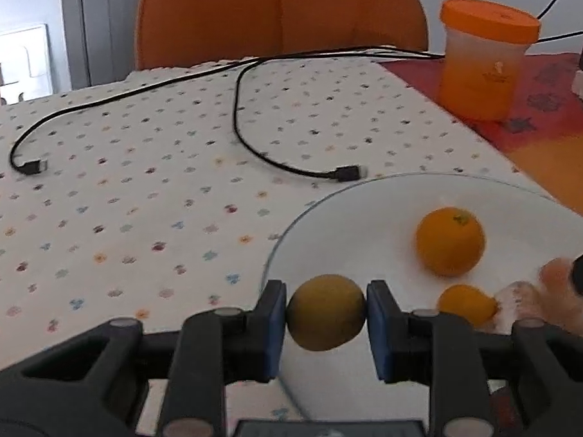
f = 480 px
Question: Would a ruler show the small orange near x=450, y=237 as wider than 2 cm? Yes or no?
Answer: Yes.

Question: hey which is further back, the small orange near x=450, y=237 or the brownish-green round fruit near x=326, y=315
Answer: The small orange.

